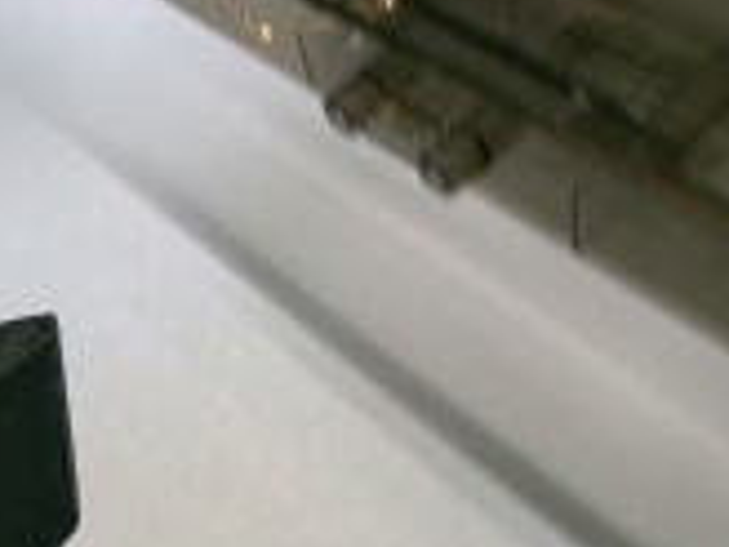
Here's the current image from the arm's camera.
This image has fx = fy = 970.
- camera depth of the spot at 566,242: 173mm
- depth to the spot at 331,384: 247mm
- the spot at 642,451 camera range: 223mm
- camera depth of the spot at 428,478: 226mm
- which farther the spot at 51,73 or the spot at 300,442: The spot at 51,73
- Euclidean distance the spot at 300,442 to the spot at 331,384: 18mm
